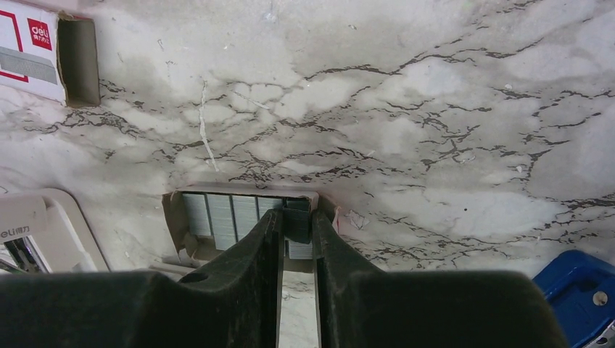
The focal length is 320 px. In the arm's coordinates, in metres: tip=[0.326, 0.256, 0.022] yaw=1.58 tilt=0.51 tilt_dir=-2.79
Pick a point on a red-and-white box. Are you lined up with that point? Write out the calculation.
Red-and-white box: at (48, 38)
Where the gripper would land: (298, 215)
Offset right in the picture ≈ -0.096 m
Offset up in the picture ≈ 0.078 m
Picture right, in the arm's axes = (cos(yaw), sin(yaw)) = (cos(1.58), sin(1.58)) = (-0.009, 1.000)
Picture up, in the arm's axes = (-sin(yaw), cos(yaw)) = (-1.000, -0.009)
Move = offset right × picture right + offset up × picture up = -0.096 × (-0.009, 1.000) + 0.078 × (-1.000, -0.009) = (-0.077, -0.097) m
New position = tip + move = (0.326, 0.256) + (-0.077, -0.097) = (0.249, 0.159) m
Distance to move = √((-0.077)² + (-0.097)²) = 0.124 m
Lined up (within 0.02 m)? 0.124 ≥ 0.02, so no
